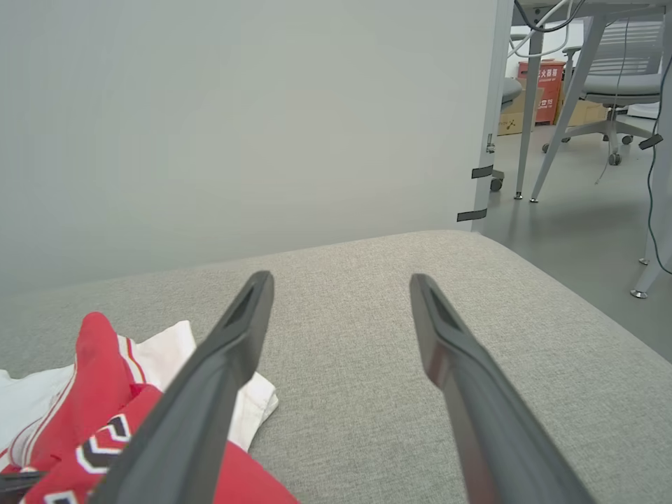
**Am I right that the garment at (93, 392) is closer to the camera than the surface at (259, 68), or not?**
Yes

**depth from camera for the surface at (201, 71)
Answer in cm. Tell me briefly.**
The range from the camera to the surface at (201, 71) is 55.3 cm.

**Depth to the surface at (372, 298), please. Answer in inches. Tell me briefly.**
Looking through the camera, the surface at (372, 298) is about 14.3 in away.

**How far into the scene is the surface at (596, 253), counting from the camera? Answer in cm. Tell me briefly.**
The z-distance from the camera to the surface at (596, 253) is 122.7 cm.

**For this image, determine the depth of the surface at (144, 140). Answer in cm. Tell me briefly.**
The z-distance from the camera to the surface at (144, 140) is 58.8 cm.

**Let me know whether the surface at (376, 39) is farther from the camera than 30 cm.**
Yes

